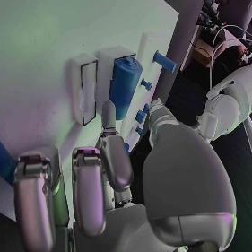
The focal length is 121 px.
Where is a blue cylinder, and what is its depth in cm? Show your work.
Pixel: (125, 81)
Edges: (110, 85), (134, 89)
Size in pixels = sqrt((134 - 110)**2 + (89 - 85)**2) = 24 px
Physical size ~ 2.5 cm
Distance = focal length * physical size / size in pixels = 121 * 2.5 / 24 = 12.6 cm
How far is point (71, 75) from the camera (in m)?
0.090
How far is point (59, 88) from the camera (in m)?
0.086
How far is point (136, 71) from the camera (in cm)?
11.6
